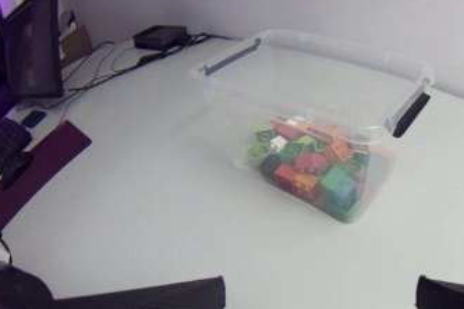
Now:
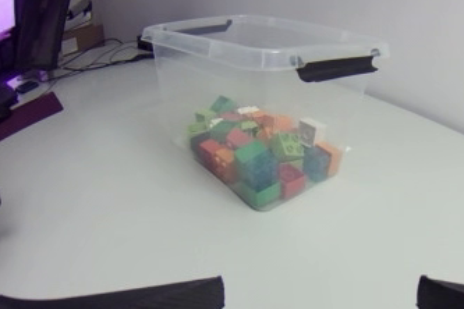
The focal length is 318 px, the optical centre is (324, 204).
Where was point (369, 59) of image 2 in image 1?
[424, 90]
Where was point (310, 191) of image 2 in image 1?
[378, 196]
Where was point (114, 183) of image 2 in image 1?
[200, 220]
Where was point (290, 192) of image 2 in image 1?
[366, 202]
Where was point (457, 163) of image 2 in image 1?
out of view
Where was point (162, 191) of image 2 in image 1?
[252, 221]
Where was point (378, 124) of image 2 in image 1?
hidden
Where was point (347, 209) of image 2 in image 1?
[412, 208]
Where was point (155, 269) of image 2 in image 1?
[281, 297]
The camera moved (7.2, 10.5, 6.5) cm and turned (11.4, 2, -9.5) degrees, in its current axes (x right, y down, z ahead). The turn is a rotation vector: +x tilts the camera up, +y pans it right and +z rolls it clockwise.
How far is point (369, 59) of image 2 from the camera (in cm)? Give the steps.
In image 1: (424, 90)
Lens distortion: too large to triangulate
Estimated depth: about 30.5 cm
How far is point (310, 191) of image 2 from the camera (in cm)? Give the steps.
In image 1: (378, 196)
Lens distortion: small
Corrected for the turn = (378, 196) rotated by (-11.4, -2, 9.5) degrees = (363, 268)
Shift in y = 268 - 191 = 77 px
Pixels from centre = 268 - 204 = 64 px
Depth = (focal length * move down - pixels from centre * move ahead) / shift = (318 * 10.5 - 64 * 6.5) / 77 = (3339 - 416) / 77 = 2923 / 77 = 38.0 cm
